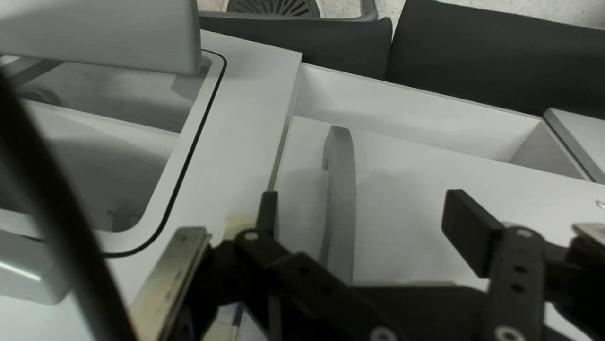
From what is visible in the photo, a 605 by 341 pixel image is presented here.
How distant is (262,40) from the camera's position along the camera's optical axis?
1.237ft

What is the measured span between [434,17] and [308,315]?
14.77 inches

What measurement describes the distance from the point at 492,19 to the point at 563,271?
1.039ft

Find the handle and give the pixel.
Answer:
(342, 204)

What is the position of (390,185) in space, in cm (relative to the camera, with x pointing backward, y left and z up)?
(-23.8, -6.0, -0.9)

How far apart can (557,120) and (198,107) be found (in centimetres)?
32.5

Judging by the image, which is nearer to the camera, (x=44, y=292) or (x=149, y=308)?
(x=149, y=308)

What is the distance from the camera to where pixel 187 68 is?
20.8cm

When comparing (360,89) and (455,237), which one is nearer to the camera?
(455,237)

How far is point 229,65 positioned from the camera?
30.0 cm

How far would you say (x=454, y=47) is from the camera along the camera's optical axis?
14.36 inches

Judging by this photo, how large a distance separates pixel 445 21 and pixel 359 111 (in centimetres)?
13.2

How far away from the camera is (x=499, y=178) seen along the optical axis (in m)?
0.262

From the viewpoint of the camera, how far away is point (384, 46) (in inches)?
15.78

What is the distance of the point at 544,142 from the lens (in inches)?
12.89

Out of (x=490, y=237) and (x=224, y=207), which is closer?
(x=490, y=237)

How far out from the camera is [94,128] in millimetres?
229

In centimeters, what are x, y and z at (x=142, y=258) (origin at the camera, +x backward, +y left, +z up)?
(-15.1, 7.0, -3.8)
